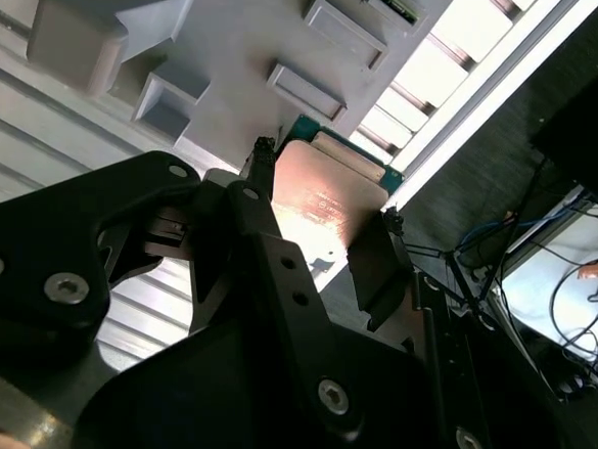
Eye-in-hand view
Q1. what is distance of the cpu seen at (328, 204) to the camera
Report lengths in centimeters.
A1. 15 centimetres

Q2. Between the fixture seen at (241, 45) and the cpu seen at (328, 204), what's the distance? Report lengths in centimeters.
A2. 18 centimetres

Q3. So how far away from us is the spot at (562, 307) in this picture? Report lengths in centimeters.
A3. 139 centimetres

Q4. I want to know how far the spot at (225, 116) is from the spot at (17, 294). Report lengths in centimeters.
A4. 26 centimetres

